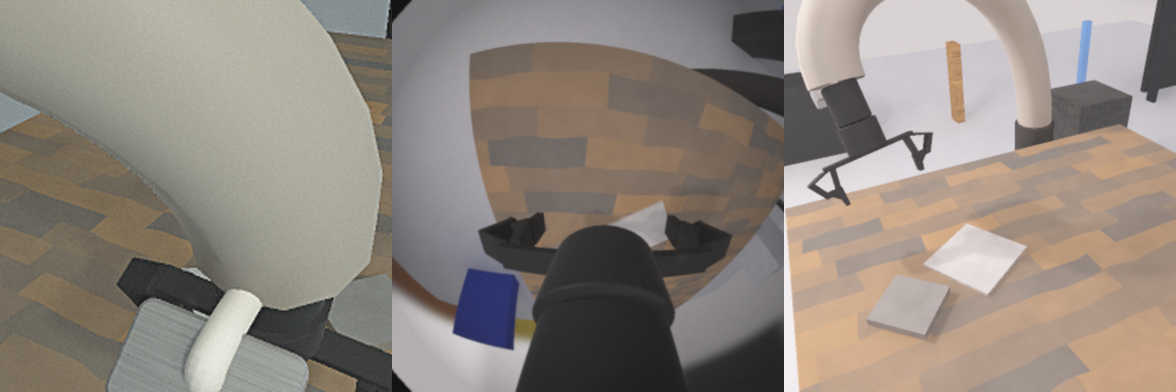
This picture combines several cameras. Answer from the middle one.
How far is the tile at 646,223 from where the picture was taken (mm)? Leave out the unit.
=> 268
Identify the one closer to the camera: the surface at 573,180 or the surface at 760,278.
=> surface at 573,180
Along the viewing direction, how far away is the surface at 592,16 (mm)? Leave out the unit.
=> 542
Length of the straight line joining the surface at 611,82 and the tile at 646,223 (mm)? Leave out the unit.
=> 216
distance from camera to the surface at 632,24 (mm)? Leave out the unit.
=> 567
